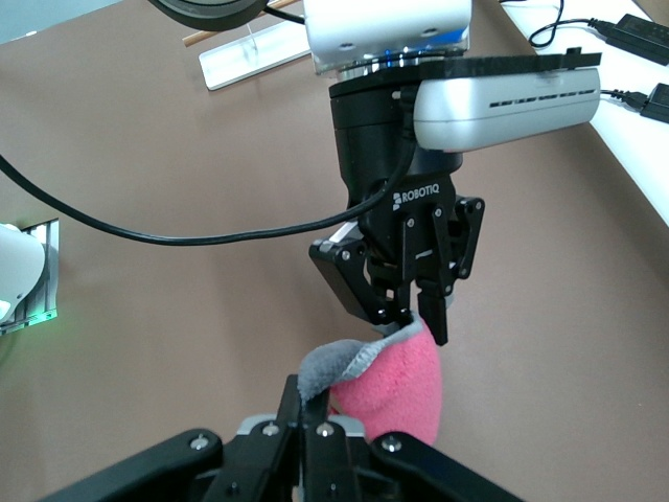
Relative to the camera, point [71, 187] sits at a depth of 0.760 m.
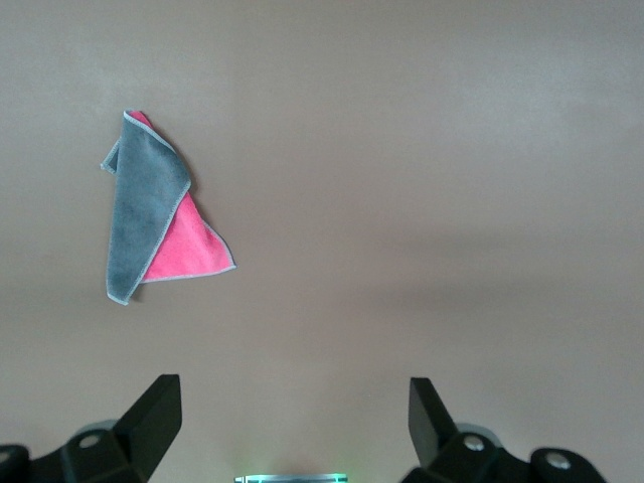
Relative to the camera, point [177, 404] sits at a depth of 0.148 m.
